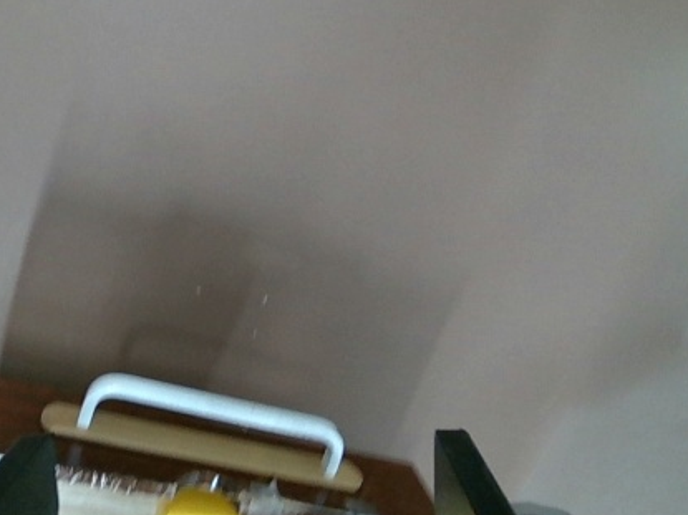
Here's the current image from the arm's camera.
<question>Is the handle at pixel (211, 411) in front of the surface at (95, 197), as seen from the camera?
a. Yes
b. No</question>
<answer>a</answer>
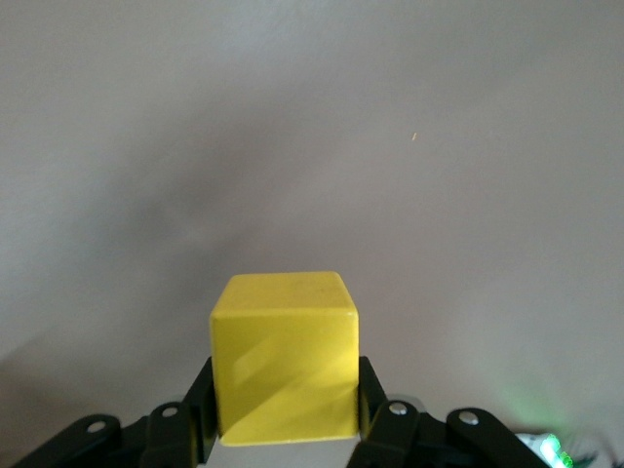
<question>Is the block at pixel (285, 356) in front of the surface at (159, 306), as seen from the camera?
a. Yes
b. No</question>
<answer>a</answer>
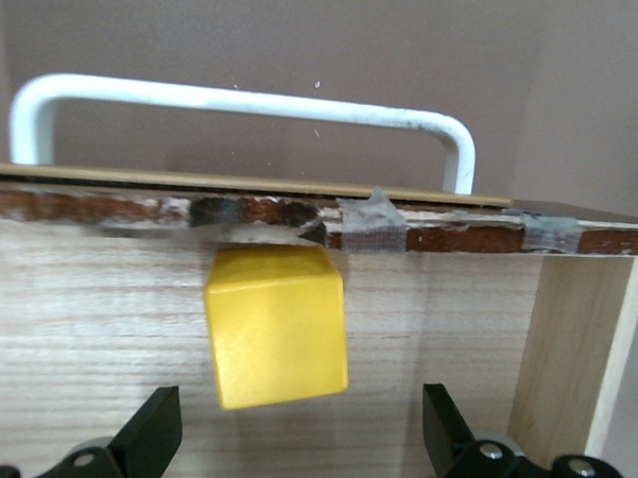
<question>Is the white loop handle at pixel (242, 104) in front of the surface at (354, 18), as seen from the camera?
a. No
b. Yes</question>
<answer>b</answer>
